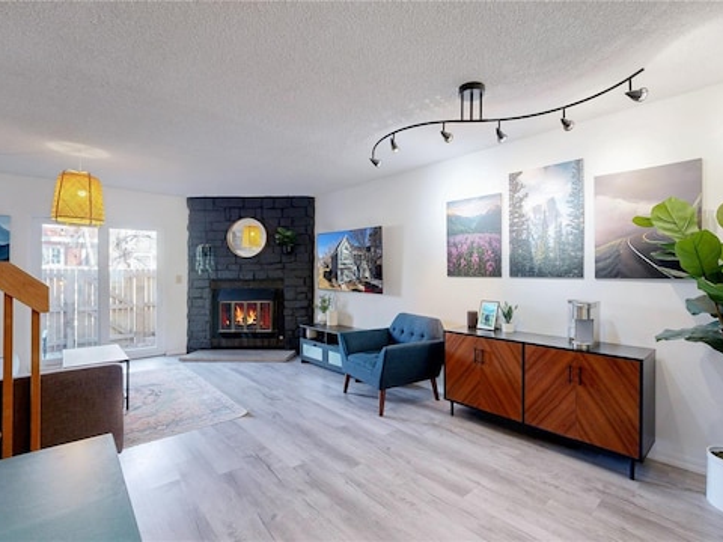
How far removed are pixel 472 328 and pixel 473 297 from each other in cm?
39

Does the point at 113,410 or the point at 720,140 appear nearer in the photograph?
the point at 720,140

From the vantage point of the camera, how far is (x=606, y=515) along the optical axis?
198 cm

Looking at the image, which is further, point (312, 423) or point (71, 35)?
point (312, 423)

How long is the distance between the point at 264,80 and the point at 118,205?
4387 millimetres

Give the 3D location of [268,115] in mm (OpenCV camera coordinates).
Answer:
(-695, -1199, 3008)

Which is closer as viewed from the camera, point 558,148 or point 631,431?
point 631,431

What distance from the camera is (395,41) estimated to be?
2.00 m

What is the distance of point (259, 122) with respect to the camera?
316cm

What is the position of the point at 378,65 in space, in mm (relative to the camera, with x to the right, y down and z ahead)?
(112, -1202, 2233)

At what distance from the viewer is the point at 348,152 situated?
12.7 ft

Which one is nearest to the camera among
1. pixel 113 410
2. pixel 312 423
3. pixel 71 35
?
pixel 71 35

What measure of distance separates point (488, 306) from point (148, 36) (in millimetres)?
3089

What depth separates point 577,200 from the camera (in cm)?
293

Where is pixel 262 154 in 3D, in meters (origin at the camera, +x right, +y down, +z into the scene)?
(-0.98, -1.19, 3.99)

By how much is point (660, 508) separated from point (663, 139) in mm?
2345

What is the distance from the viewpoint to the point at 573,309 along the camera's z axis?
2.80 m

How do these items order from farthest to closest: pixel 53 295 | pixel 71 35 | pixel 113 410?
pixel 53 295
pixel 113 410
pixel 71 35

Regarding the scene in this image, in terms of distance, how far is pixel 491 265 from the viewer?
11.7ft

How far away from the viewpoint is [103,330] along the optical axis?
5799mm

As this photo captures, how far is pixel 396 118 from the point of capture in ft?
9.77

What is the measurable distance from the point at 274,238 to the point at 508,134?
3998 mm

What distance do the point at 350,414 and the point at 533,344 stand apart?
5.80 feet
